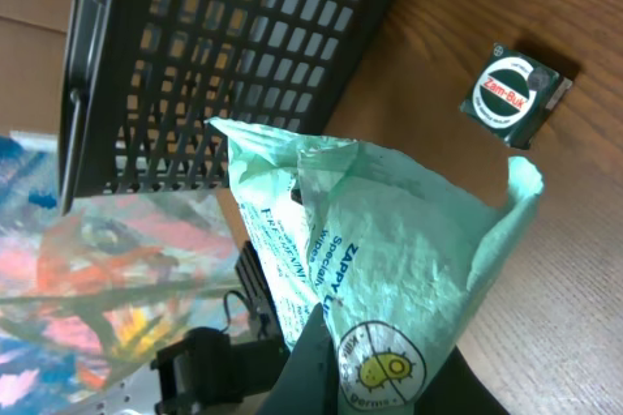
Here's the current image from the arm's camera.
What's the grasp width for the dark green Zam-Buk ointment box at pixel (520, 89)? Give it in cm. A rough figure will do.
It measures about 6 cm.
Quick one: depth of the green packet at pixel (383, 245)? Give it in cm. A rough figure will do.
Approximately 8 cm.
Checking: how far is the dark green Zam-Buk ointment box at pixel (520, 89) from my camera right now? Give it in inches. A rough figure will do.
About 13 in from the camera.
